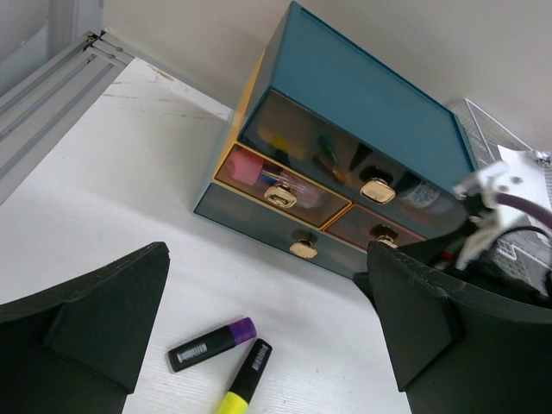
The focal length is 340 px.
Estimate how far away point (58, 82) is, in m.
0.49
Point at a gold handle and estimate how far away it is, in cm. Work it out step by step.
Pixel: (279, 194)
Edge pixels: (268, 189), (295, 202)
Size in the image = √((295 − 268)² + (202 − 189)²) = 30 px
Real size ≈ 3.8 cm
Distance = focal length × real size / size in the image = 340 × 3.8 / 30 = 43.1 cm
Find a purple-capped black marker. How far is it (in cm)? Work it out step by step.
Pixel: (230, 335)
Edge pixels: (169, 362), (253, 326)
Size in the image = √((253 − 169)² + (362 − 326)²) = 91 px
Real size ≈ 10.5 cm
Distance = focal length × real size / size in the image = 340 × 10.5 / 91 = 39.2 cm
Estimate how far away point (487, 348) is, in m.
0.06
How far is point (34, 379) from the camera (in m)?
0.07
